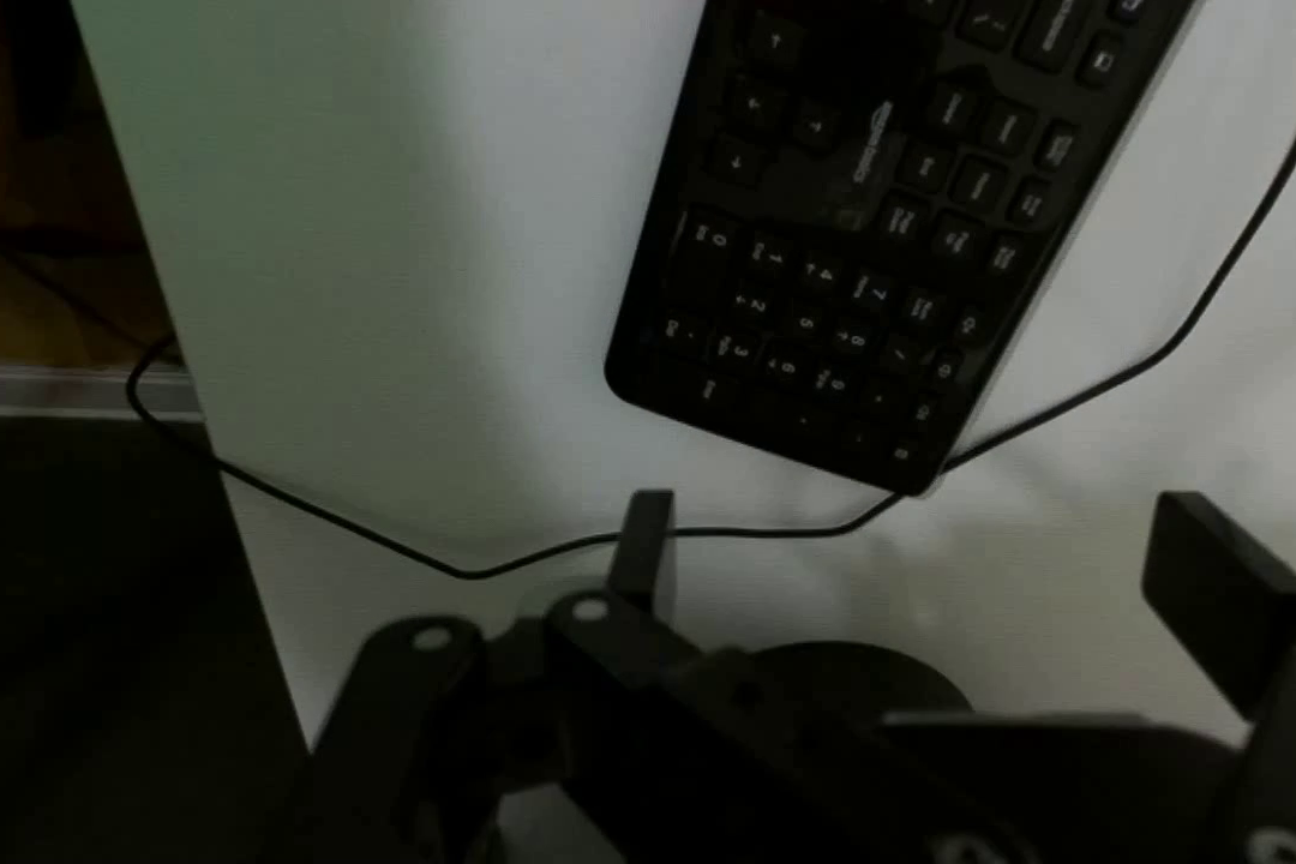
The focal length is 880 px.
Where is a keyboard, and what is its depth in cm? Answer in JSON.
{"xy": [898, 127], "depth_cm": 28.0}
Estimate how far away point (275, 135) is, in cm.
29.6
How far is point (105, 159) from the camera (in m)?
1.005
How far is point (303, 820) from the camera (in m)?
0.080
